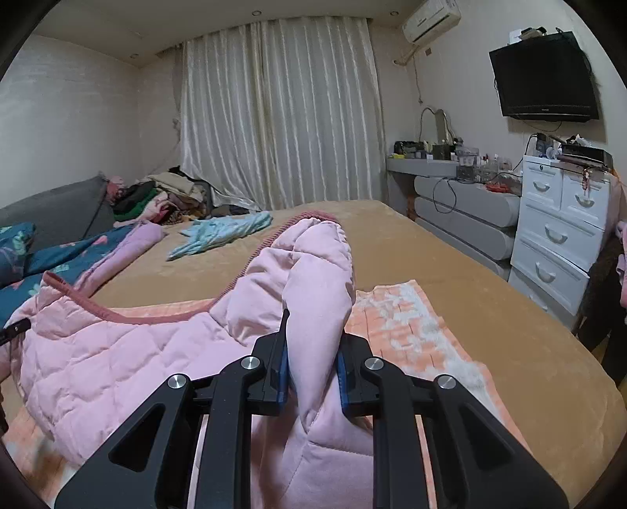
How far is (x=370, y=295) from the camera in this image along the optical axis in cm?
51.6

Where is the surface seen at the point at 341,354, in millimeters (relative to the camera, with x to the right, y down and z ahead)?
(12, 38, 89)

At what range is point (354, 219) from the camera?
3.675ft

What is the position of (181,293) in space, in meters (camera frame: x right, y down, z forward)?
(-0.387, 0.107, 0.636)

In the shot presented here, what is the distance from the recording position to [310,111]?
2.213 metres

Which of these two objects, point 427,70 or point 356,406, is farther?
point 427,70

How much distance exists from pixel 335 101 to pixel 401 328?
2534 millimetres

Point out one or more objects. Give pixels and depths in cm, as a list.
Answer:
- light blue garment [220,233]: 101.0 cm

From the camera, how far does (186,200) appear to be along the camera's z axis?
198.9 cm

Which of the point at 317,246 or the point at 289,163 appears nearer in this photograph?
the point at 317,246

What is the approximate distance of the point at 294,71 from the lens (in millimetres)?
2015

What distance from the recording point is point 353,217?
115.5 cm

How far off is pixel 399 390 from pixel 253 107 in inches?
106.71

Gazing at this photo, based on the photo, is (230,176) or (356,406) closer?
(356,406)

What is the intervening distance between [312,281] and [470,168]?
1994mm

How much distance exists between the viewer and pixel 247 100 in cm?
209.7

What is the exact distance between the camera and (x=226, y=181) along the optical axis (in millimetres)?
2435

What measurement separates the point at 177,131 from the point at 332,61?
1.936m
